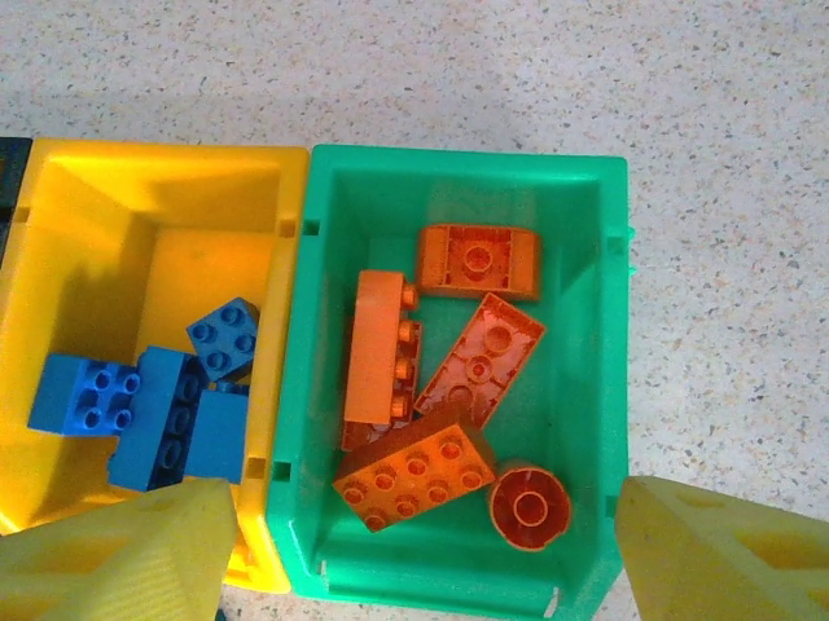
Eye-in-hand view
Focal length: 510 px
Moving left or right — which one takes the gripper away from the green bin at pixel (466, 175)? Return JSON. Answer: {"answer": "left"}
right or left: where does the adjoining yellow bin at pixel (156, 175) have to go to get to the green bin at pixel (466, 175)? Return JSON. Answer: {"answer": "right"}
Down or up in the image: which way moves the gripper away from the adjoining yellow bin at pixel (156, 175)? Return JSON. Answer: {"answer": "down"}
